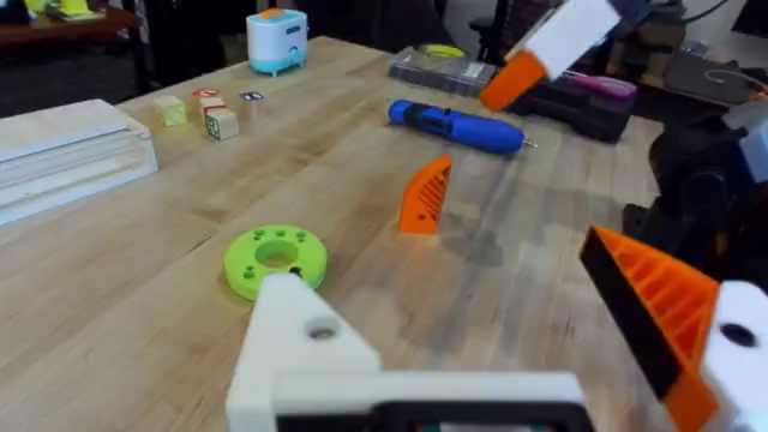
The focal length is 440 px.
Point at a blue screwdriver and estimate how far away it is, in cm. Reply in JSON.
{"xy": [492, 136], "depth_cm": 62.3}
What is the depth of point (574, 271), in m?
0.446
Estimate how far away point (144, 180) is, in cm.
48.7
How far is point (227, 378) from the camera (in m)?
0.307
